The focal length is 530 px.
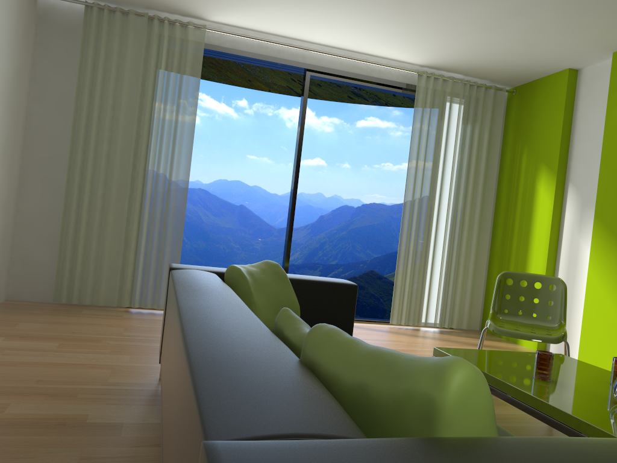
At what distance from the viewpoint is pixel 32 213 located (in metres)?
4.58

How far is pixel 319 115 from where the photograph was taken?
11.5 metres

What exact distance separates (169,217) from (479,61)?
3.21 m

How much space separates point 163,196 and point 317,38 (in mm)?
2006

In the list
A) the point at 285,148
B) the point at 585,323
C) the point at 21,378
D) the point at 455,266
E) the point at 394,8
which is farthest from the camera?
the point at 285,148

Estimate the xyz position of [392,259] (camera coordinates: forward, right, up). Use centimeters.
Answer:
(1136, 179, -60)

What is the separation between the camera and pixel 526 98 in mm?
5485

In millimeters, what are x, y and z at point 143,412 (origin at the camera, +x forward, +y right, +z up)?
(2363, -731, -801)

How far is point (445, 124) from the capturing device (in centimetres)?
545

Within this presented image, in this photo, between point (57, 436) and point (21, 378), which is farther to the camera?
point (21, 378)

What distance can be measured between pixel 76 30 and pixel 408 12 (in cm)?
282

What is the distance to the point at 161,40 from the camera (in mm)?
4701

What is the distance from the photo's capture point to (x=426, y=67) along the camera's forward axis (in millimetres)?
5387

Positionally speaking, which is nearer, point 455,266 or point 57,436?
point 57,436

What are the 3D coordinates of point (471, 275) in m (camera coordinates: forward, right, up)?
(5.59, 1.70, -0.46)

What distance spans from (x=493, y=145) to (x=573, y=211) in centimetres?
116

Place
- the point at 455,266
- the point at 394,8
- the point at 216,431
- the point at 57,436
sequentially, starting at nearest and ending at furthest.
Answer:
1. the point at 216,431
2. the point at 57,436
3. the point at 394,8
4. the point at 455,266

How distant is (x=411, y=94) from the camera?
5.54 metres

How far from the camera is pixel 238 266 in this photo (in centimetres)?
254

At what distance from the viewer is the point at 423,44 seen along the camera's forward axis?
15.6ft

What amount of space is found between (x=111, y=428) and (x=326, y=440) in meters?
1.77

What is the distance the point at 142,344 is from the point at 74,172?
5.99 ft
